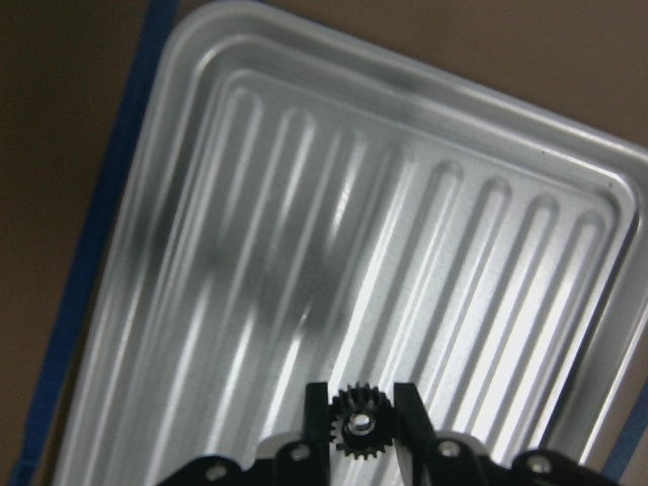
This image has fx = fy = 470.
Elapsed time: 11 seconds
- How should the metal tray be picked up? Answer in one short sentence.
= Grip it by its raised rim and keep it level.
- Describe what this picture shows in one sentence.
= A black gripper holds a small black toothed gear above a ribbed metal tray on a brown surface with strips of blue tape.
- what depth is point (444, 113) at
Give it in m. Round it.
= 0.18
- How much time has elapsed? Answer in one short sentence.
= 11 seconds have elapsed.
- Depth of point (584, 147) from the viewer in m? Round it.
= 0.18
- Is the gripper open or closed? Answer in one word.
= Closed
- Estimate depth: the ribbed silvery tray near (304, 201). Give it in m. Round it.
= 0.18
